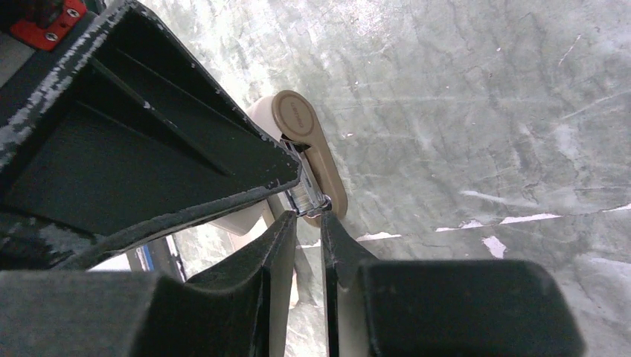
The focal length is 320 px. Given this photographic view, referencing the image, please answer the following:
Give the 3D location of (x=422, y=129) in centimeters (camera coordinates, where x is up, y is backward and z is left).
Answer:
(1.9, -12.6, -4.0)

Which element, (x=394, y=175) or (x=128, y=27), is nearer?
(x=128, y=27)

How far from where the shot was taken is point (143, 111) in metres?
0.085

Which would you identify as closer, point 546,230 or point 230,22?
point 546,230

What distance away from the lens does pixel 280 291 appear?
9.5 centimetres

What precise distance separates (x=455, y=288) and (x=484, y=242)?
0.331 feet

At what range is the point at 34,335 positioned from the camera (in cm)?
2.9

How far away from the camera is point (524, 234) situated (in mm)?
111

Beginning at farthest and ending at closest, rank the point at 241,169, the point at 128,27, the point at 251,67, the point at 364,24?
1. the point at 251,67
2. the point at 364,24
3. the point at 241,169
4. the point at 128,27

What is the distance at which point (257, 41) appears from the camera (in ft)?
0.572

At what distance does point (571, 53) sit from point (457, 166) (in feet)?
0.156

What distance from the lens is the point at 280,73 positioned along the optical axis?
16.8 centimetres

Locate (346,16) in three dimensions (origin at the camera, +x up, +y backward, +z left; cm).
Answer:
(6.9, -13.8, -1.1)

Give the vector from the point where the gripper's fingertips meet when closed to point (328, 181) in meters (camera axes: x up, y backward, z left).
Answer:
(0.017, 0.000, -0.009)

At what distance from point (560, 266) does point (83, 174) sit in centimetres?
14.1

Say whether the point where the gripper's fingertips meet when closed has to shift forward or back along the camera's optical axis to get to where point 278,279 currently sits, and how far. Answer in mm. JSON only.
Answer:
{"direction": "back", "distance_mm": 59}

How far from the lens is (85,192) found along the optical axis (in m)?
0.073

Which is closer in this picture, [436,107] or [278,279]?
[278,279]

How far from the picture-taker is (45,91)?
0.212 ft

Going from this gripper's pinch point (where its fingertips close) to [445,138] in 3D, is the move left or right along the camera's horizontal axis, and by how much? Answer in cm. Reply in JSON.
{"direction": "right", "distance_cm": 5.2}

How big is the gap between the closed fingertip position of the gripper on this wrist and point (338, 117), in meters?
0.048

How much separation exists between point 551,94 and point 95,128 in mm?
130

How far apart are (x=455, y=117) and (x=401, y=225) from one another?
5.0 centimetres

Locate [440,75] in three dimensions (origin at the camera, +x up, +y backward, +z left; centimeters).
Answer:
(3.7, -11.9, -4.4)

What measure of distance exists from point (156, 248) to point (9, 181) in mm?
276

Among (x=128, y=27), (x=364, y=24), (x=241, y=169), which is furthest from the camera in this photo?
(x=364, y=24)

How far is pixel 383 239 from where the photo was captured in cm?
14.8
